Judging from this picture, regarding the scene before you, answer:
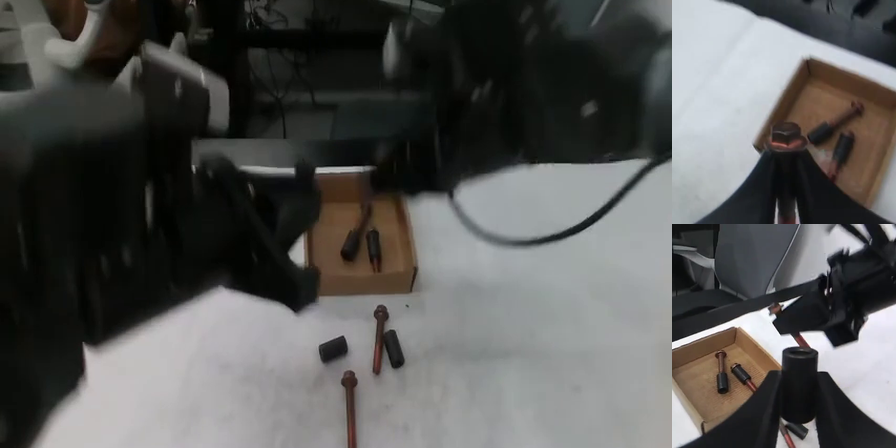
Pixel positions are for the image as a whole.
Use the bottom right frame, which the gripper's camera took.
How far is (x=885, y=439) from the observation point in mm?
63

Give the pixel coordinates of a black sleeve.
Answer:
(800,378)

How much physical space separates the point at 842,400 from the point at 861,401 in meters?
0.37

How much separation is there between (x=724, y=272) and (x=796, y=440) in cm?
94.7

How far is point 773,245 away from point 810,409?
2.792 feet

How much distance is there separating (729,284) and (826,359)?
813 millimetres

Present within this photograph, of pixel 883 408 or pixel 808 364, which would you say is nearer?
pixel 808 364

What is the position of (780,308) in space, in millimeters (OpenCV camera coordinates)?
(-4, -28, 235)

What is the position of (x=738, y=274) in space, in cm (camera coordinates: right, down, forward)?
(-20.8, -27.9, 105.1)

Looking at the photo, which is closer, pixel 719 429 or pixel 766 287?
pixel 719 429

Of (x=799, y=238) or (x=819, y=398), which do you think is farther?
(x=799, y=238)

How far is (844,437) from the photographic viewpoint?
0.211ft

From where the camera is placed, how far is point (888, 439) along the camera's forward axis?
63 mm

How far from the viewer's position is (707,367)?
0.44 m

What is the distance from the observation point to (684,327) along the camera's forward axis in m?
0.52

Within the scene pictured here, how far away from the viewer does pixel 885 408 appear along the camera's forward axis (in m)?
0.42

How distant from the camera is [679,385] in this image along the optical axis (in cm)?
40.1

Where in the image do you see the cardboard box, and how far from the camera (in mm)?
(698, 345), 439 mm

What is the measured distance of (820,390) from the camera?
100 millimetres
